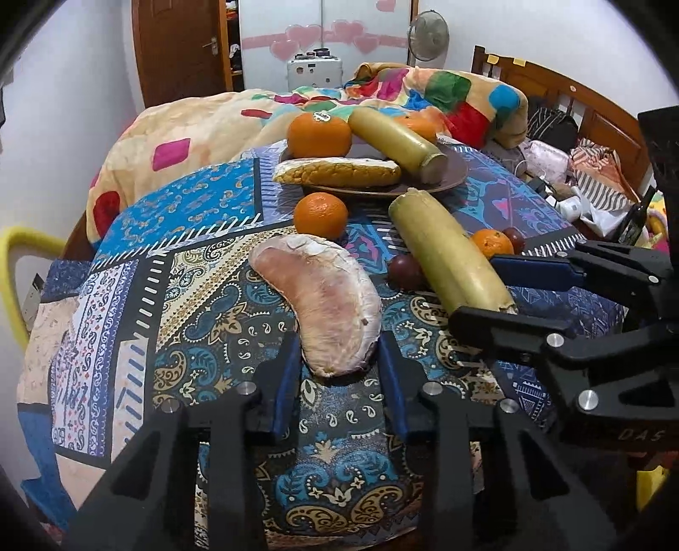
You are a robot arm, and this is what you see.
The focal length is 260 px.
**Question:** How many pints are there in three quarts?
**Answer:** There are six pints in three quarts.

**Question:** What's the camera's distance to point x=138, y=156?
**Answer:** 42.8 cm or so.

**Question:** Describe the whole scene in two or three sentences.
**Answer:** Black gripper jaws reach over a patterned cloth with a peeled citrus segment, small orange fruits, dark round fruits and a pale greenish-yellow cylinder on it. Behind them, a dark plate holds more items, including an orange fruit and another pale cylinder. Further back are a bunched multicoloured cover, a wooden headboard, a fan and a brown door.

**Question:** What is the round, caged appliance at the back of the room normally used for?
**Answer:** It is a fan, normally used to blow air around and keep people cool.

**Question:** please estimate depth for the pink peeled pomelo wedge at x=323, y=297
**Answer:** About 12.8 cm.

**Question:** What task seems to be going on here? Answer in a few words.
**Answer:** Picking up a piece of fruit.

